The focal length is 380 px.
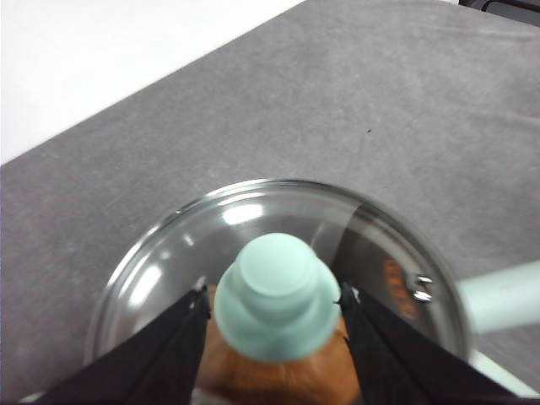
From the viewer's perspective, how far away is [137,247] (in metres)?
0.188

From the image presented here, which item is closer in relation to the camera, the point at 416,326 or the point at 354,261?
the point at 416,326

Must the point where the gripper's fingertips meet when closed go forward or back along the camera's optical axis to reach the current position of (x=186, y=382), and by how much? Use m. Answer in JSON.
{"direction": "back", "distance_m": 0.023}

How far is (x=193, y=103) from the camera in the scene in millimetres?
506

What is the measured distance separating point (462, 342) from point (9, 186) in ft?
1.506

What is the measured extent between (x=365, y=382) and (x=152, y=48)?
20.58 inches

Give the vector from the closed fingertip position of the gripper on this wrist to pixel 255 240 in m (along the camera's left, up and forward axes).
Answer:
(0.009, 0.016, 0.017)

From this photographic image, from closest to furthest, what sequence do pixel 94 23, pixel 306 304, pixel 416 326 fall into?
pixel 306 304 < pixel 416 326 < pixel 94 23

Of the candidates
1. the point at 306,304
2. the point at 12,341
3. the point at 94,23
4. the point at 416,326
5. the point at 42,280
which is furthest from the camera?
the point at 94,23

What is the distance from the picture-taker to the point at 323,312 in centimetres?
14.1

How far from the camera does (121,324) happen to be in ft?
0.571

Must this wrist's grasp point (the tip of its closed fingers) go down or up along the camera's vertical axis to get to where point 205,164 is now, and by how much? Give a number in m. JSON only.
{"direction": "up", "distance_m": 0.072}

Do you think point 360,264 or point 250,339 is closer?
point 250,339

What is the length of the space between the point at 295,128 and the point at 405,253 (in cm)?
29.7

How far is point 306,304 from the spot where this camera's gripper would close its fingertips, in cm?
1.5

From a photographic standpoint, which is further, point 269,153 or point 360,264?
point 269,153

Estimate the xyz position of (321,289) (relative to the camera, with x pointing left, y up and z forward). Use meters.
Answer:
(-0.016, -0.032, 0.141)

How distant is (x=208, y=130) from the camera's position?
1.538 feet

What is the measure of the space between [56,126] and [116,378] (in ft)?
1.586

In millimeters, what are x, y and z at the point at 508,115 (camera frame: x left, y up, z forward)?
(-281, 107, 467)

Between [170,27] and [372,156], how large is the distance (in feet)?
1.065

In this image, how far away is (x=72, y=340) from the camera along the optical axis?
1.008 feet

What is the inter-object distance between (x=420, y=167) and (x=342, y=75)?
194mm

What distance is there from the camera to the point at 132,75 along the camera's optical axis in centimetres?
51.3

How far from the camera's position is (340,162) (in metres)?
0.427

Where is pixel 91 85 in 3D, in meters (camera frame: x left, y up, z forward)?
(0.230, 0.146, 0.479)

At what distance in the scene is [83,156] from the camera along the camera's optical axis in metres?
0.445
